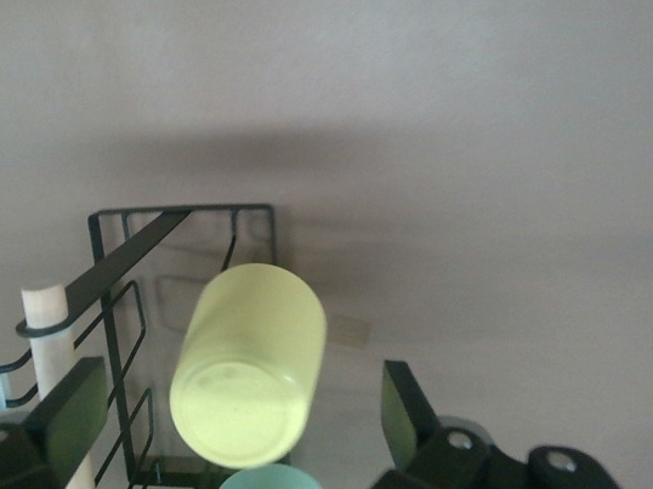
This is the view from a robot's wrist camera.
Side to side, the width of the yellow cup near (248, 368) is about 5.9 centimetres.
